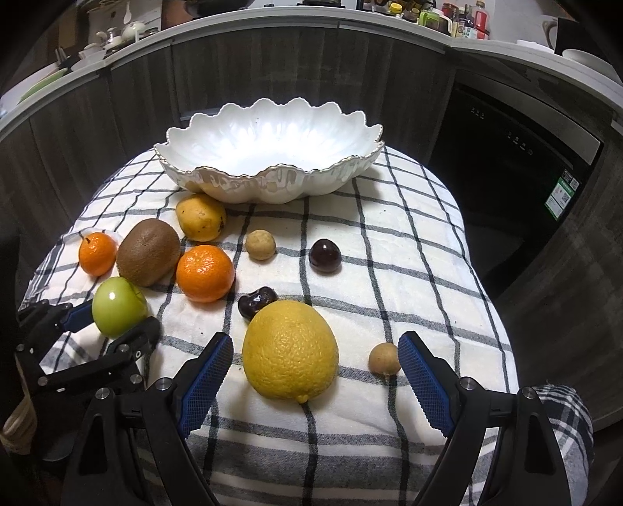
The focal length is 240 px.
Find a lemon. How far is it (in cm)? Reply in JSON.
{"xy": [290, 348], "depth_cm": 11.1}
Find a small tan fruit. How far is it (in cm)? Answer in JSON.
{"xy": [385, 358], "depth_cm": 14.4}
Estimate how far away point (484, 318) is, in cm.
18.4
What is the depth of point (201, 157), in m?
0.295
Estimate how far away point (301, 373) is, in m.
0.107
